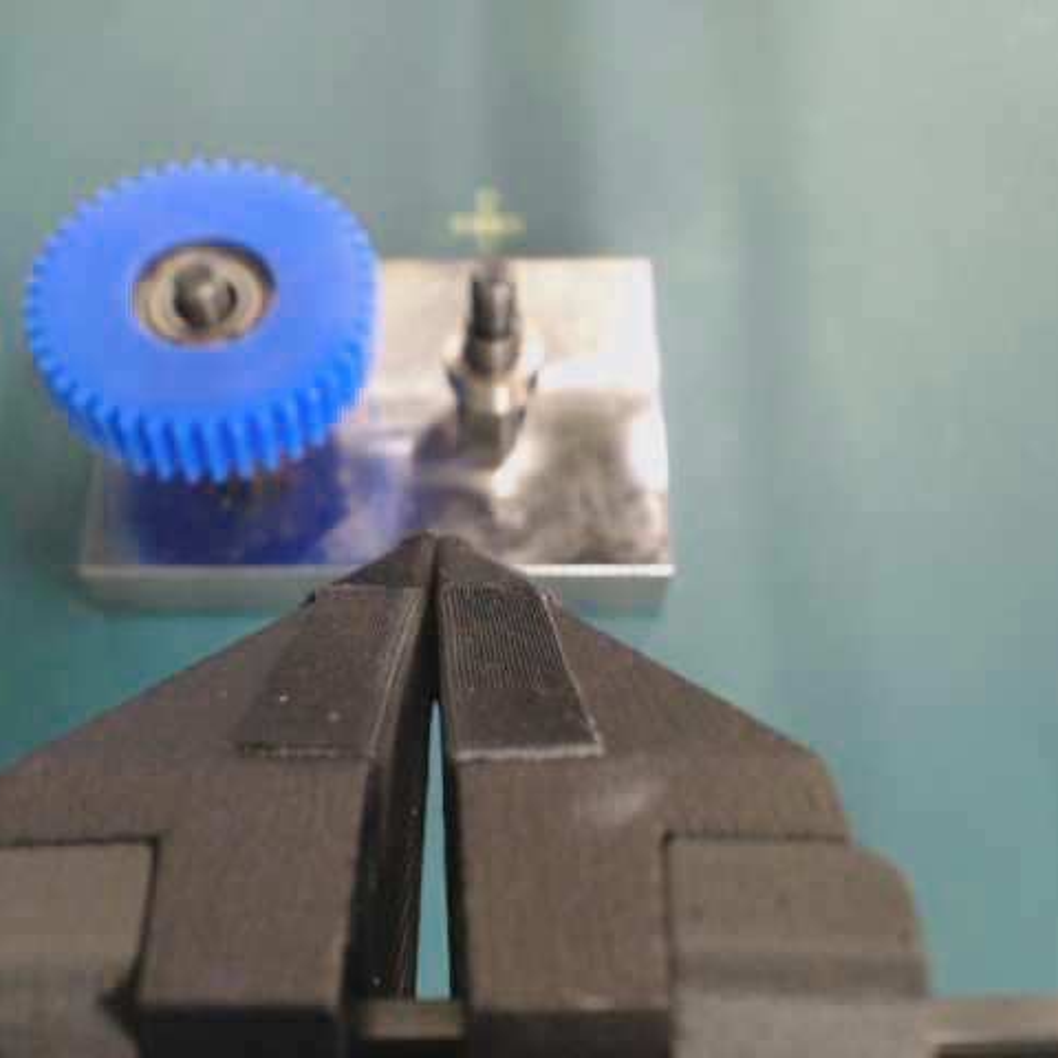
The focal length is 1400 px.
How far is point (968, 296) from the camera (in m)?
0.418
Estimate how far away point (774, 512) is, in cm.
38.3
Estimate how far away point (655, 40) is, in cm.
47.2
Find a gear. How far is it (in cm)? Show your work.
Location: (199, 303)
Opposite edges: (27, 321), (373, 321)
Size in pixels = 373 - 27 = 346 px
Actual size ~ 8.1 cm
Depth = focal length * actual size / size in pixels = 1400 * 8.1 / 346 = 32.8 cm
